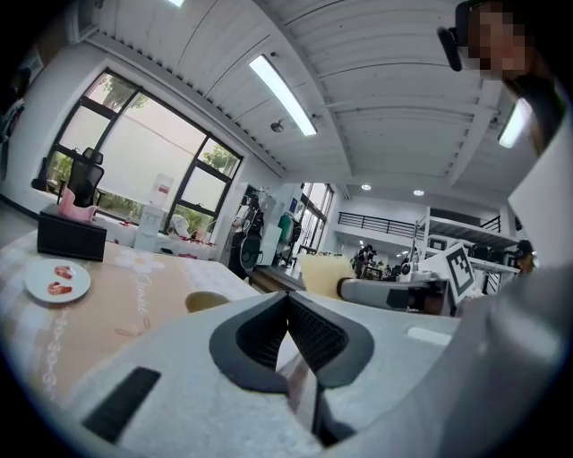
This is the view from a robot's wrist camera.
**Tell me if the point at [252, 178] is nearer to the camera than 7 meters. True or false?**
true

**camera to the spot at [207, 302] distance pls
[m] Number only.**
0.28

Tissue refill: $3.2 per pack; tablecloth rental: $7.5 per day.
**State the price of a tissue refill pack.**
A tissue refill costs $3.2 per pack.

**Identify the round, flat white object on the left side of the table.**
It is a plate.

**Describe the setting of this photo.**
A large indoor workspace with big windows

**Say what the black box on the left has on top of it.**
Pink tissue is sticking out of the top of the black box.

